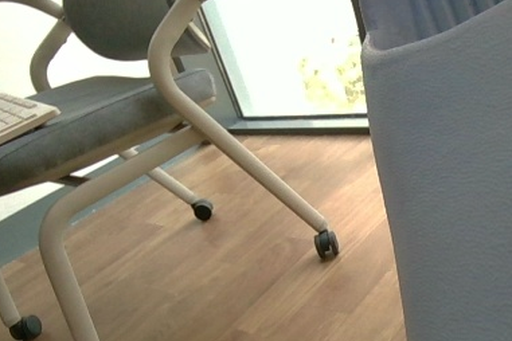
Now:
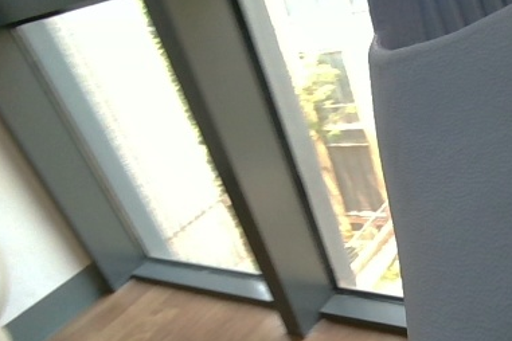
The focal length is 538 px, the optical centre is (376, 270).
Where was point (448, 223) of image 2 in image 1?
moved
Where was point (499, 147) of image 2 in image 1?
moved
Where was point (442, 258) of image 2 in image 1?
moved
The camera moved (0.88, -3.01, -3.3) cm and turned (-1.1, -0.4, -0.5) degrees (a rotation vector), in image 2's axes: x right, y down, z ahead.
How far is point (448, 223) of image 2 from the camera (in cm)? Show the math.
In image 1: it moved, so can't triangulate
Estimated depth ≈ 7.5 cm
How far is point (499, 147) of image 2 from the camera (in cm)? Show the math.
In image 1: it moved, so can't triangulate
Estimated depth ≈ 7.5 cm
